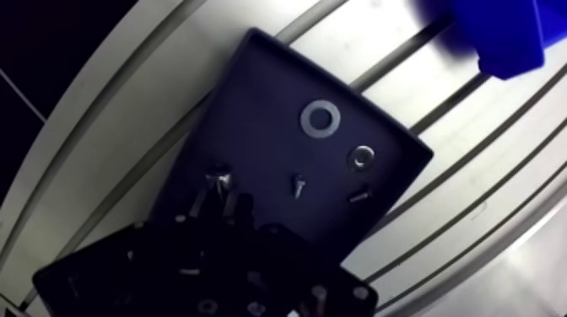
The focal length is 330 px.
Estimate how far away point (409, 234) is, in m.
0.245
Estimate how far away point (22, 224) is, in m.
0.223
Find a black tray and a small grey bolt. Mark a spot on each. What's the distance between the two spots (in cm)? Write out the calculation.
Black tray: at (249, 137), depth ~ 18.9 cm
Small grey bolt: at (299, 183), depth ~ 19.9 cm
Offset in the image plane ~ 4.1 cm
Depth offset = 19.9 - 18.9 = 1.0 cm
Straight-line distance = sqrt(offset in the image plane**2 + depth offset**2) = sqrt(4.1**2 + 1.0**2) = 4.2 cm
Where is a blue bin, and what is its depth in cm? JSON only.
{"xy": [512, 28], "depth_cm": 11.7}
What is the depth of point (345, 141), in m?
0.195
